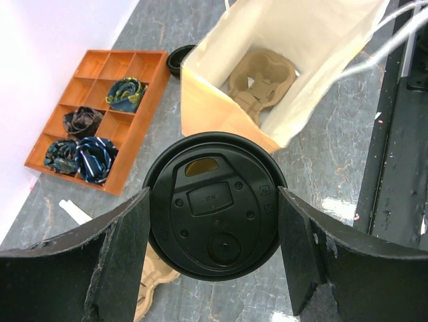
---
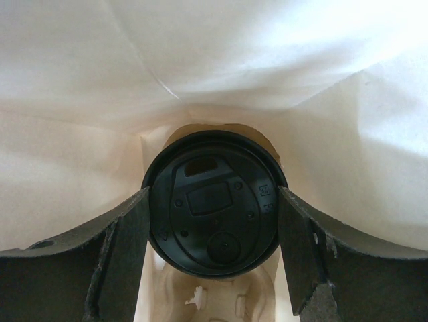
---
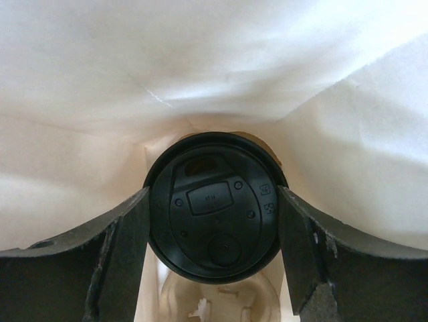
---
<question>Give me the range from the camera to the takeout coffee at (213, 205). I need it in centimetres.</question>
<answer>~15.2 centimeters</answer>
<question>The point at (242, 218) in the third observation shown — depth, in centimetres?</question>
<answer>~15.1 centimeters</answer>
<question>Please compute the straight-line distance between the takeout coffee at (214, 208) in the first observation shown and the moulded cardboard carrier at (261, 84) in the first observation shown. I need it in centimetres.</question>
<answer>~38.2 centimeters</answer>
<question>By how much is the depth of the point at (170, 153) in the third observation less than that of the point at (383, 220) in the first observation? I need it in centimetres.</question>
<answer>23.8 centimeters</answer>
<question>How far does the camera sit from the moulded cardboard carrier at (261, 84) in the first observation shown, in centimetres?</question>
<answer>~47.7 centimeters</answer>
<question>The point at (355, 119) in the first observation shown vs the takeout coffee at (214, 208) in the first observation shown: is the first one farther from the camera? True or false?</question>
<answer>true</answer>
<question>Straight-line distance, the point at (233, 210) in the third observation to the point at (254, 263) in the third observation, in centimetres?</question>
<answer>~3.2 centimeters</answer>
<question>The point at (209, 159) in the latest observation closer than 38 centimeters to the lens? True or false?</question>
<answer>true</answer>
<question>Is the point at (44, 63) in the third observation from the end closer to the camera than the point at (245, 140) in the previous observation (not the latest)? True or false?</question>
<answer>false</answer>
